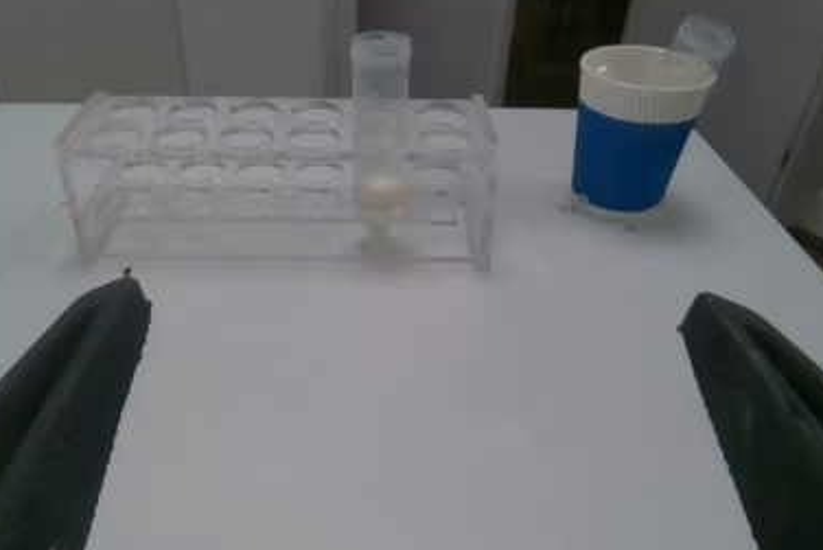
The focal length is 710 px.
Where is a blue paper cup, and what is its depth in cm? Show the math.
Location: (646, 84)
Opposite edges: (637, 215), (649, 46)
Span in pixels = √((649 - 637)² + (215 - 46)²) = 169 px
Actual span ≈ 10.4 cm
Depth = focal length × actual span / span in pixels = 710 × 10.4 / 169 = 43.7 cm
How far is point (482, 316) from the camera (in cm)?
37.9
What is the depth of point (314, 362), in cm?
35.1
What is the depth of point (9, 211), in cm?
46.2
